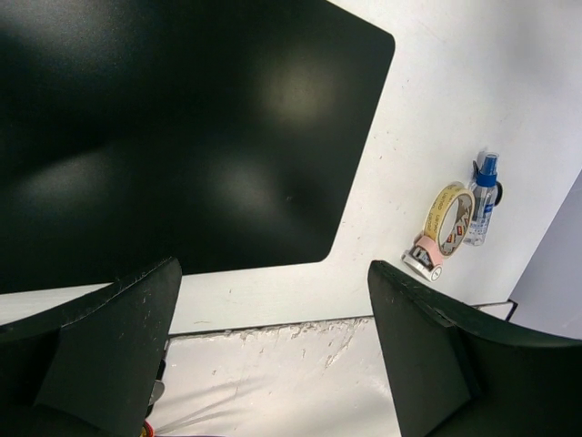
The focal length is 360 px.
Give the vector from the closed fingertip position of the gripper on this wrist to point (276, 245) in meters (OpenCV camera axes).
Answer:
(-0.003, 0.002, 0.169)

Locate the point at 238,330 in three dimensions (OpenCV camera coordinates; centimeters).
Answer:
(-4.6, 10.3, 34.2)

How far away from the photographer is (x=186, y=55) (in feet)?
0.691

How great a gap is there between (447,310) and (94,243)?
213 millimetres

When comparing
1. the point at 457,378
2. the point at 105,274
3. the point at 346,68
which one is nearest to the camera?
the point at 457,378

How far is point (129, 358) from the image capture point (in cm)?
10.3

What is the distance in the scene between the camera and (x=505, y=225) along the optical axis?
1.936 ft

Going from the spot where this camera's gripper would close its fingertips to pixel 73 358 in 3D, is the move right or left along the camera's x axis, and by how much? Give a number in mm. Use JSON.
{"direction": "left", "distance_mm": 41}

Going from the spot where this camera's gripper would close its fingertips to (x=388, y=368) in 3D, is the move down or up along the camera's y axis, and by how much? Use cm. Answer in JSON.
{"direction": "down", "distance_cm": 3.3}

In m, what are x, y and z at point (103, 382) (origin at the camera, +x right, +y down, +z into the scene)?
(-0.046, 0.040, 0.088)

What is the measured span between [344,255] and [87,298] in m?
0.308

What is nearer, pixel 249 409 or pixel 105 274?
pixel 105 274

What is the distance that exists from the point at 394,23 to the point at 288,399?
0.421m

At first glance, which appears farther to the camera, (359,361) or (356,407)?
(356,407)

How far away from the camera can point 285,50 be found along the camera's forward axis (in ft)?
0.804

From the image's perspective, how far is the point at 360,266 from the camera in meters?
0.406

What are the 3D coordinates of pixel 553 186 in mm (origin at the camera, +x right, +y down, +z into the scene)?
(486, -70, 640)

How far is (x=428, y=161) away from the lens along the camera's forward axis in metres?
0.396

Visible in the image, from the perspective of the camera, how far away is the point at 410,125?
0.353 meters

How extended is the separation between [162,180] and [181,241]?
50 millimetres

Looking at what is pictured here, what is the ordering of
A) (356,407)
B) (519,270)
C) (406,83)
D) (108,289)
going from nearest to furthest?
(108,289)
(406,83)
(356,407)
(519,270)

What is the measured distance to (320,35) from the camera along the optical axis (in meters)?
0.255

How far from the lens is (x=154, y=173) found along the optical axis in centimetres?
22.9

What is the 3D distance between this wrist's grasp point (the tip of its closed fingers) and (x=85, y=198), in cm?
13.5

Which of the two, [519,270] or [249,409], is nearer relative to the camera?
[249,409]

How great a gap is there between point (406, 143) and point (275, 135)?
0.526ft

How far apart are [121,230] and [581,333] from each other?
0.876 m
